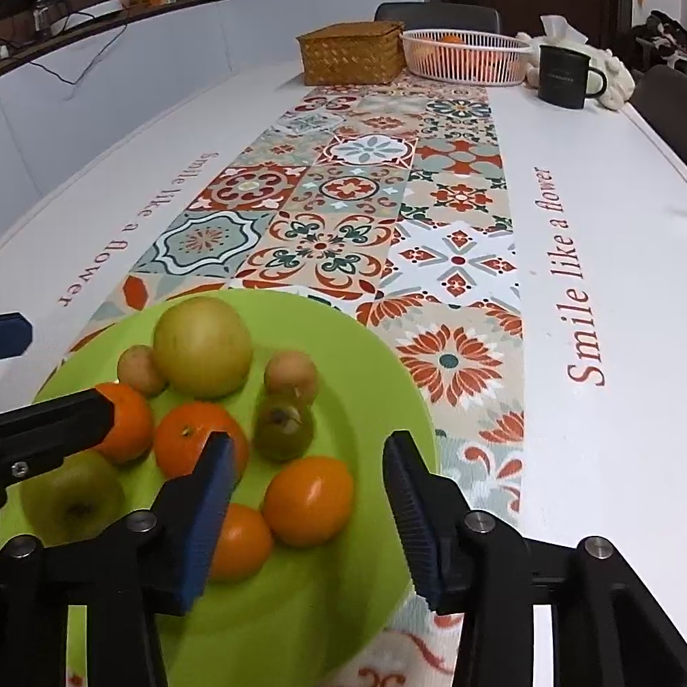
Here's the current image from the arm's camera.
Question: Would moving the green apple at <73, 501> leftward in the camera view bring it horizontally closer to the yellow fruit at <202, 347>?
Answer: No.

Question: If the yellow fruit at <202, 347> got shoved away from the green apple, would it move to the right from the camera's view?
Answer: Yes.

